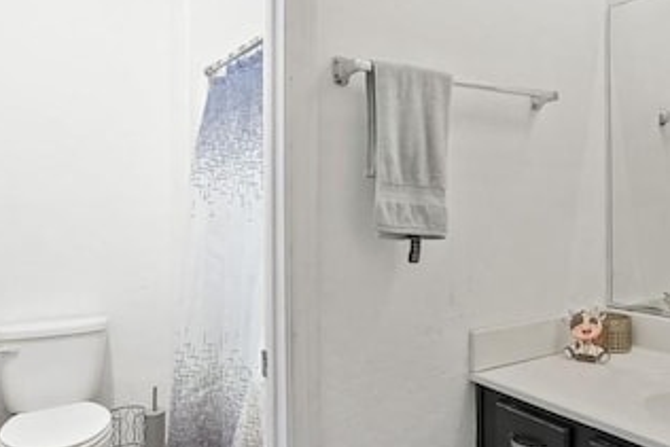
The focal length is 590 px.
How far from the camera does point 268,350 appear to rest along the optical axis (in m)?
1.33

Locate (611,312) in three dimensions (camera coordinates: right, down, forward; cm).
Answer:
(83, 26, 168)

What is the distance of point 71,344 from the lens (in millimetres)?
2645

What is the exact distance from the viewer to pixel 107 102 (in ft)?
9.29

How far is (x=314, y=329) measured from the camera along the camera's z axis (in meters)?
1.28

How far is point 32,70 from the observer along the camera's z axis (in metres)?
2.70

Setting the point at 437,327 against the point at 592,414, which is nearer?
the point at 592,414

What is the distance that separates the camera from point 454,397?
1.46 m

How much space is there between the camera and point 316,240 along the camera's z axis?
4.20 ft

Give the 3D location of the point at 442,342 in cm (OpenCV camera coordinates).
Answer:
(27, 29, 144)

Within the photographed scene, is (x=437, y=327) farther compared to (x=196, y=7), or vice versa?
(x=196, y=7)

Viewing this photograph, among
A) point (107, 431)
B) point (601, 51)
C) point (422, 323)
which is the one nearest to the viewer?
point (422, 323)

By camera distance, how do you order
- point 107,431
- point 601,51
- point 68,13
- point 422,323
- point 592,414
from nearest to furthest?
1. point 592,414
2. point 422,323
3. point 601,51
4. point 107,431
5. point 68,13

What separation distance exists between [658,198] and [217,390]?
1.82 metres

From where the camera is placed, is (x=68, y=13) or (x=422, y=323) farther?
(x=68, y=13)

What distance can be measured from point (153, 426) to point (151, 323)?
0.46m

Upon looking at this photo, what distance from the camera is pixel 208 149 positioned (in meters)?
2.55

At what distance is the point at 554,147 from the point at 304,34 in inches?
31.2

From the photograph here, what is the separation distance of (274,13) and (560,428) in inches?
42.1

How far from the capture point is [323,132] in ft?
4.24

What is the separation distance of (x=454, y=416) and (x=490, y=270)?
14.8 inches

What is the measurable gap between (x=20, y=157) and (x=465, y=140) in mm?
2055

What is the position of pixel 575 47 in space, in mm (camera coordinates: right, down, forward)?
(711, -518, 1645)
